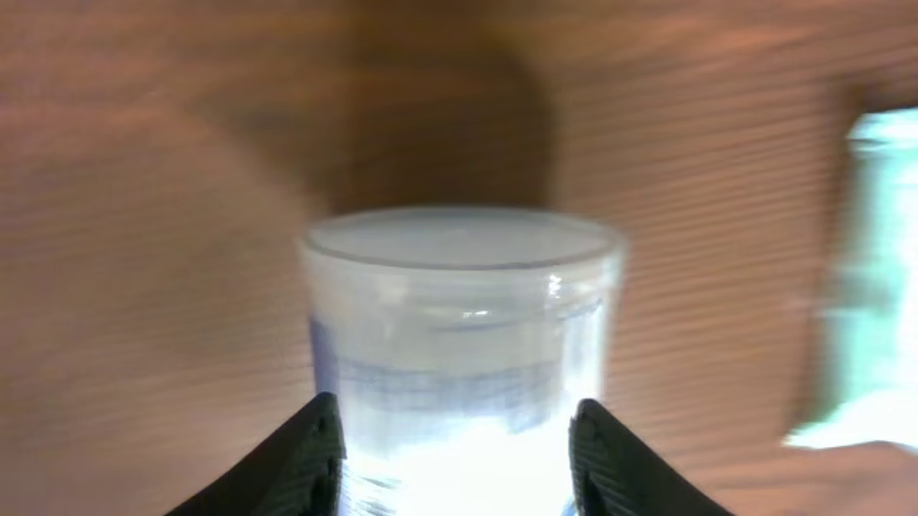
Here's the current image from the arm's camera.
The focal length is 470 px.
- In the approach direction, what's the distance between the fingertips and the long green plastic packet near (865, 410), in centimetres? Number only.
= 7.3
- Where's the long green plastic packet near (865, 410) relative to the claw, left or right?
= right
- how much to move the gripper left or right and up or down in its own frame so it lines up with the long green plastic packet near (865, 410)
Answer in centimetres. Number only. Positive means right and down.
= 16.7, 6.8
